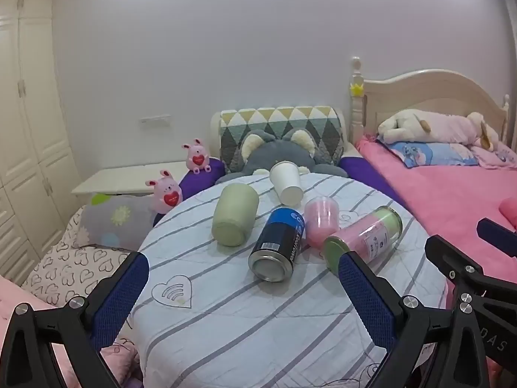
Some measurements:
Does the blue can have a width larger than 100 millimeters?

no

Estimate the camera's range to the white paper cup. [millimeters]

486 millimeters from the camera.

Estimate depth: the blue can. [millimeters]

About 286 millimeters.

